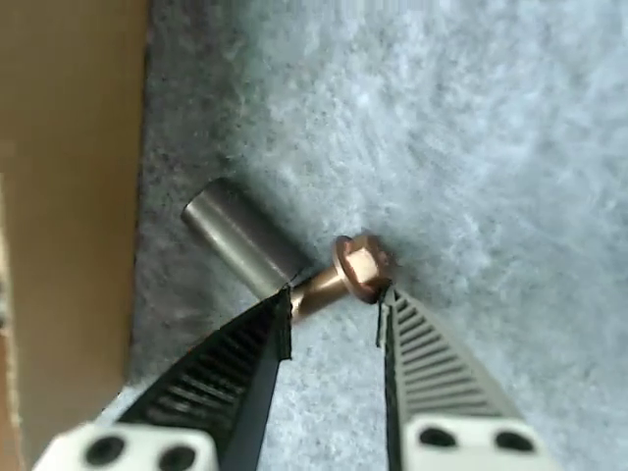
If you measured straight from the box wall at pixel (69, 197) to the copper bolt at pixel (360, 265) with a ruler, what would you get?
(A) 3.5 cm
(B) 7.5 cm
(C) 16.2 cm
Answer: B
Tell me the distance from the viewpoint to the box wall at pixel (69, 197).
(A) 5.4 cm
(B) 10.9 cm
Answer: B
How far back from the lens is the copper bolt at pixel (360, 265)?
(A) 43.2 cm
(B) 6.1 cm
(C) 11.7 cm
(D) 22.5 cm
Answer: C
distance from camera to the dark grey sleeve at pixel (241, 235)?
(A) 6.0 cm
(B) 12.0 cm
(C) 24.0 cm
Answer: B
Give the depth of point (384, 264) relative to the camera.
(A) 12.1 cm
(B) 5.6 cm
Answer: A
distance from the dark grey sleeve at pixel (241, 235) to point (230, 184)?
Answer: 1.7 cm
